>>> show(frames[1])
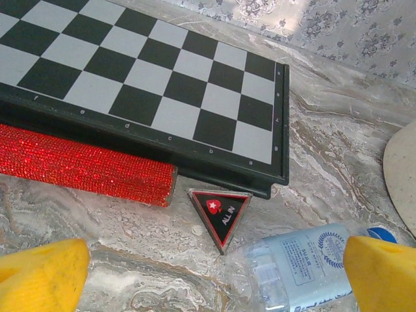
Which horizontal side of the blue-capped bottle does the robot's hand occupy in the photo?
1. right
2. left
2.
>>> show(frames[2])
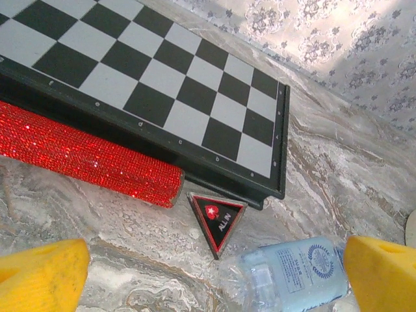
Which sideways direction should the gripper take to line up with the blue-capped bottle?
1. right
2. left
1.
